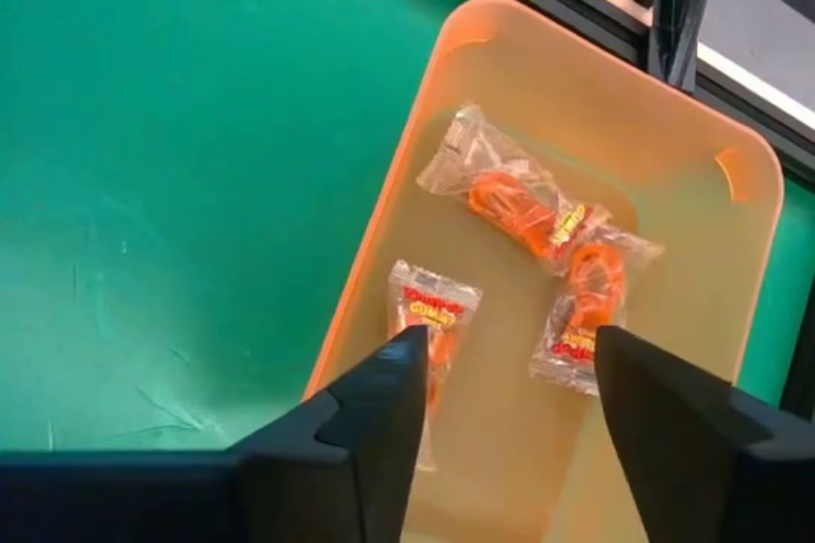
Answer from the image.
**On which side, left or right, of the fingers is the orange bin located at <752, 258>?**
right

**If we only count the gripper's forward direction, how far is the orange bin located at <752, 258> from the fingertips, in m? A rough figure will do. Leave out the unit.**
0.07

